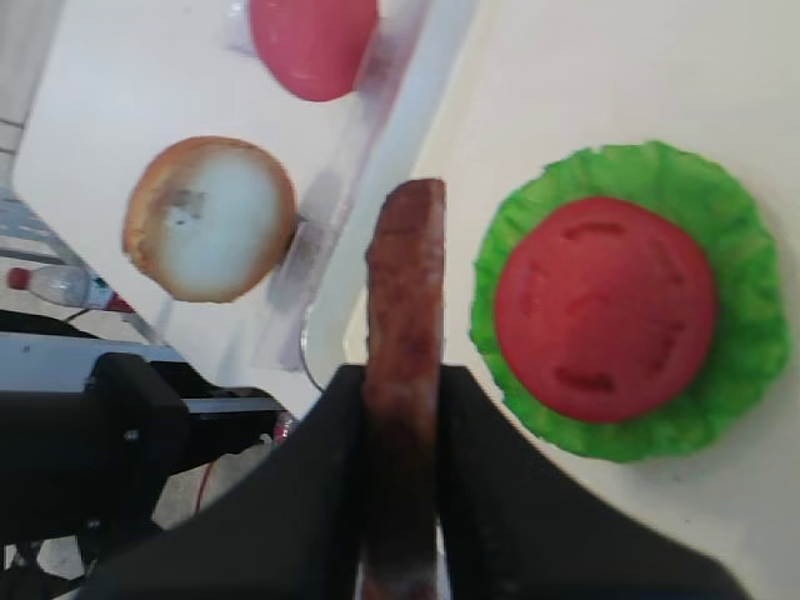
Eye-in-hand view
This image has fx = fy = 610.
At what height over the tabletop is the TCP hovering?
approximately 15.9 centimeters
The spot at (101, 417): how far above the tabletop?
approximately 2.8 centimeters
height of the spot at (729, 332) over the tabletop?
approximately 2.3 centimeters
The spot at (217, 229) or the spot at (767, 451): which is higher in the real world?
the spot at (217, 229)
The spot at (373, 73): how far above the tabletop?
approximately 0.0 centimeters
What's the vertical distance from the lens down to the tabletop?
approximately 26.0 centimeters
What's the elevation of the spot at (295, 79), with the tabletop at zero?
approximately 5.2 centimeters
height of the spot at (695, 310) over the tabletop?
approximately 3.1 centimeters
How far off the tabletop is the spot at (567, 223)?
approximately 3.0 centimeters
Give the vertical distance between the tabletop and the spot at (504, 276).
approximately 3.1 centimeters
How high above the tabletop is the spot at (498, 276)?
approximately 2.3 centimeters
